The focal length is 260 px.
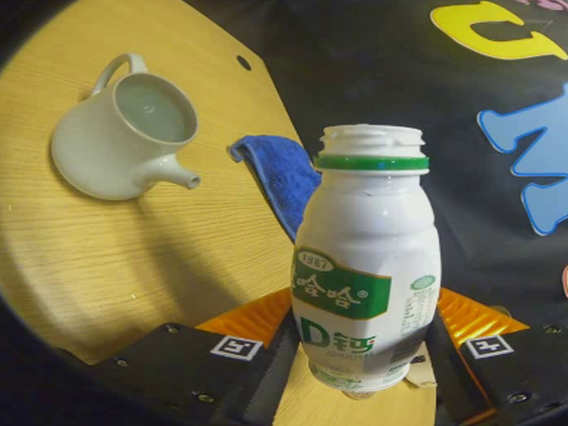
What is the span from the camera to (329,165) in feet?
0.266

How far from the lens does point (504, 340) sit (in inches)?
1.99

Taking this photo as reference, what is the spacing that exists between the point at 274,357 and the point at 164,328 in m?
0.048

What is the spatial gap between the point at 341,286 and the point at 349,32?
0.651 meters

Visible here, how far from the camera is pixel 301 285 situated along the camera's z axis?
0.309 ft

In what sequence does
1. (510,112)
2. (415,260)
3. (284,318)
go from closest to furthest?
(415,260) → (284,318) → (510,112)

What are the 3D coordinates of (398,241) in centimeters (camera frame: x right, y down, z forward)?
(3.5, 1.0, 7.3)

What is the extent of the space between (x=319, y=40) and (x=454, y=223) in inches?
23.44

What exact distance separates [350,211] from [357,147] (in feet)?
0.078

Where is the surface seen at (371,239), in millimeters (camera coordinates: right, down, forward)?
(27, 10, 75)

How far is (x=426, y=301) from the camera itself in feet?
0.268

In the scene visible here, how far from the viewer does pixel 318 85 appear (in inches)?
19.83

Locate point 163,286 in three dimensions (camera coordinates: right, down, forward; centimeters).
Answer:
(-8.7, 5.6, 14.9)

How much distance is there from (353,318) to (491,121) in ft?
1.745

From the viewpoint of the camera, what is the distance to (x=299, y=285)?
0.096 meters

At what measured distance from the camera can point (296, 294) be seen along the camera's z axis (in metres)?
0.100

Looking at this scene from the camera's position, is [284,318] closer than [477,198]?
Yes

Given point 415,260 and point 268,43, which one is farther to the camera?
point 268,43

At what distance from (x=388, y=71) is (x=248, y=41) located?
0.412 meters

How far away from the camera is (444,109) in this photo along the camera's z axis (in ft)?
1.273

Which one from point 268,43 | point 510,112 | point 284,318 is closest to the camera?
point 284,318

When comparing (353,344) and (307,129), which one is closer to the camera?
(353,344)

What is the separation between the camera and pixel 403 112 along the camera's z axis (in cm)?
42.8
